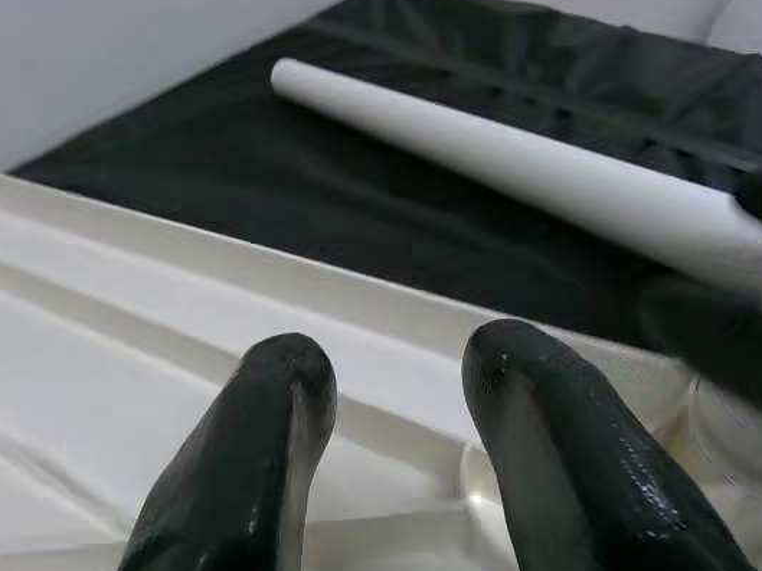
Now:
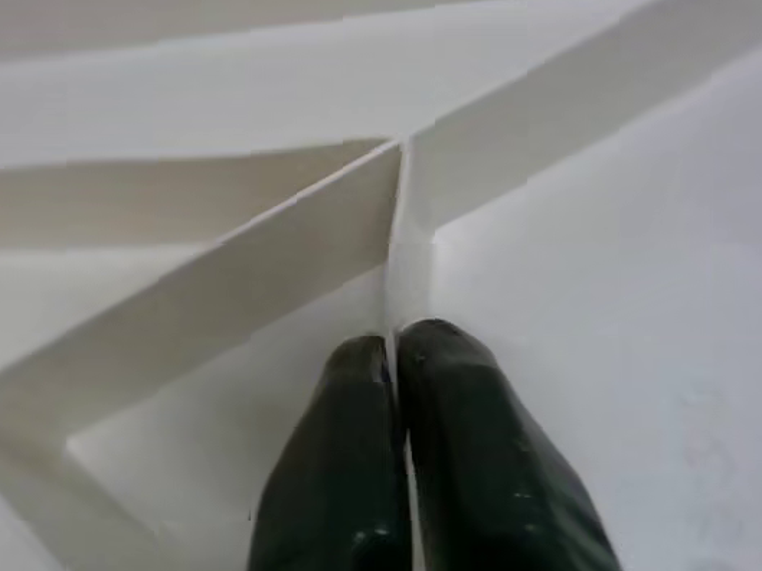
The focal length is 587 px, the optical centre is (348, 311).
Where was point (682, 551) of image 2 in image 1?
out of view
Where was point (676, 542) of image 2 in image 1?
out of view
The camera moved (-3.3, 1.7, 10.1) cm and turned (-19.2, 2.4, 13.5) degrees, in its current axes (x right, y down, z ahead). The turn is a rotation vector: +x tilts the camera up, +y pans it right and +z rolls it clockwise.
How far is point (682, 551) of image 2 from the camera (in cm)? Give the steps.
Match in image 1: out of view, so can't triangulate
Estimated depth ≈ 9.1 cm
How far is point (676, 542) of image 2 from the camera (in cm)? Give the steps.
Match in image 1: out of view, so can't triangulate
Estimated depth ≈ 9.1 cm
